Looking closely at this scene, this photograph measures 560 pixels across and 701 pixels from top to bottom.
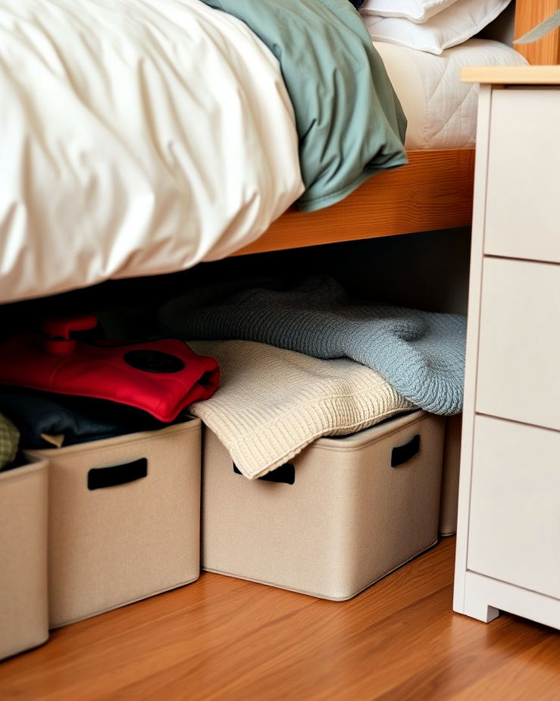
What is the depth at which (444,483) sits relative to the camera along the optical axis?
4.75 ft

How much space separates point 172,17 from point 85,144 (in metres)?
0.27

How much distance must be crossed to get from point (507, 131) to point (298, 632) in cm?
65

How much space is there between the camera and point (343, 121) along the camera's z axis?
1.12 metres

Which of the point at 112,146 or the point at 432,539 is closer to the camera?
the point at 112,146

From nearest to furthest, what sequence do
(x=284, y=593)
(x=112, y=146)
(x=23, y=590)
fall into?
1. (x=112, y=146)
2. (x=23, y=590)
3. (x=284, y=593)

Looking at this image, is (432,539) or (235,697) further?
(432,539)

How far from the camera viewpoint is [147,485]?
3.96 feet

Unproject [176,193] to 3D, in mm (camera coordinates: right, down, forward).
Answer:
(-104, -157, 943)

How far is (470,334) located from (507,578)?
314 mm

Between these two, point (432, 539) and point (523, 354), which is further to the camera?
point (432, 539)

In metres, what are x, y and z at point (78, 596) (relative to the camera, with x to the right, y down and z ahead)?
(-0.25, 0.31, 1.17)

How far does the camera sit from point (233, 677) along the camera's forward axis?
1062 mm

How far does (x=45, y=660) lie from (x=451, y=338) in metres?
0.76

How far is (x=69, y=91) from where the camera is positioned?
34.6 inches

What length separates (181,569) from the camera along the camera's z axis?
4.18 ft

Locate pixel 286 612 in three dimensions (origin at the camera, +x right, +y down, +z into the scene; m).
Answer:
(0.01, 0.34, 1.22)

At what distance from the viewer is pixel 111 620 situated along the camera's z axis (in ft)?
3.90

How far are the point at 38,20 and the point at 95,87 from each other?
9 cm

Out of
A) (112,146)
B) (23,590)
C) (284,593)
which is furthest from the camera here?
(284,593)

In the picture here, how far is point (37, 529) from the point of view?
107 centimetres

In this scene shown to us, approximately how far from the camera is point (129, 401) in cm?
116

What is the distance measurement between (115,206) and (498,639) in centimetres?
71
